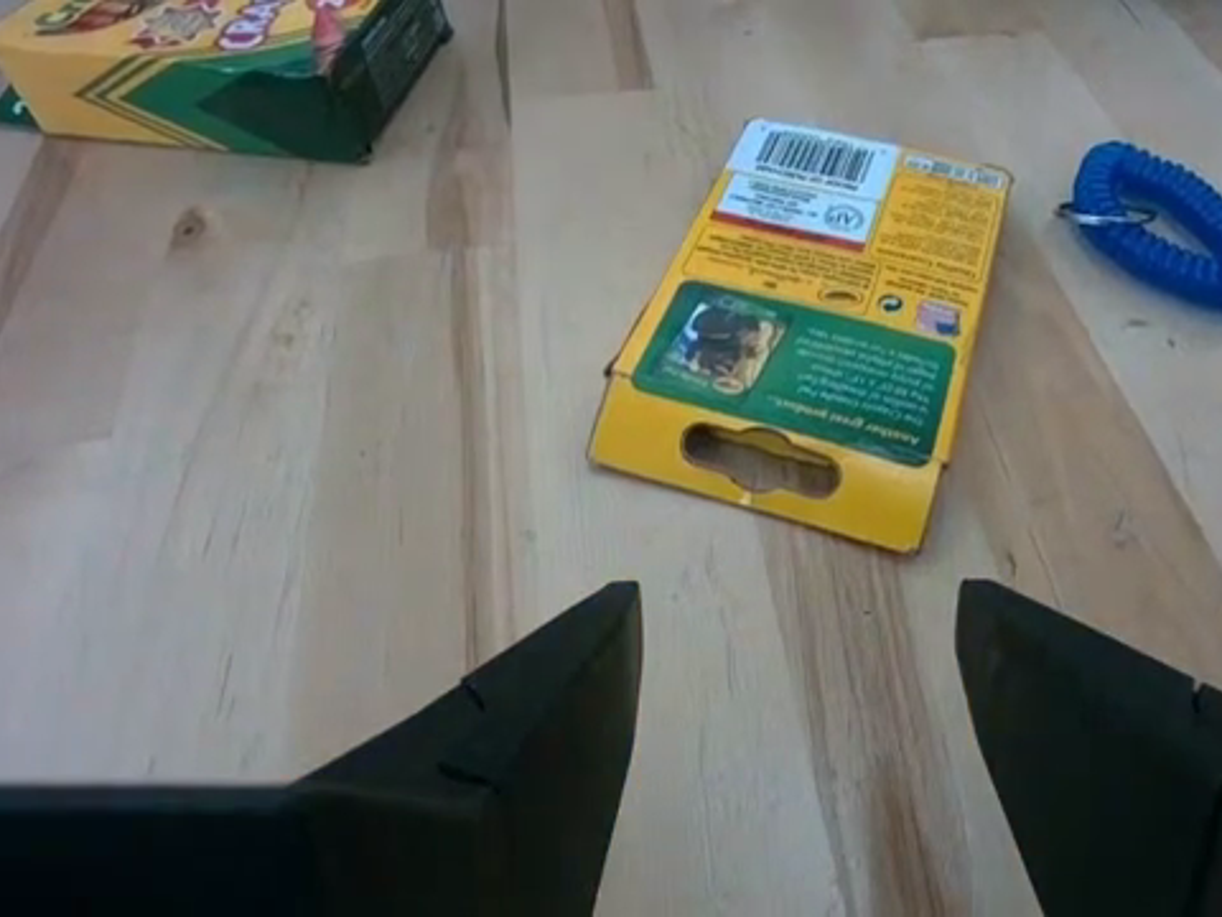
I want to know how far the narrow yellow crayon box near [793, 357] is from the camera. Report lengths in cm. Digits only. 17.3
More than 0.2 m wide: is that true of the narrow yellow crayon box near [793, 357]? no
